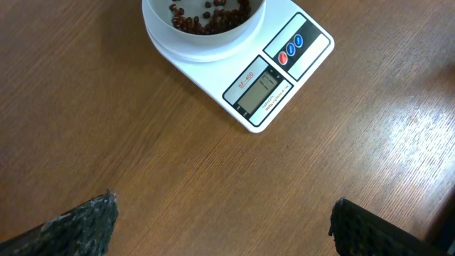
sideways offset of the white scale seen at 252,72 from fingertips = 0.029 m to the right
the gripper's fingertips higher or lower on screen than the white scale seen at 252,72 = lower
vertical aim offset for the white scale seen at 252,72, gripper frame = 0.012 m up
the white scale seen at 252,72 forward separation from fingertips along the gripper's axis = 0.202 m
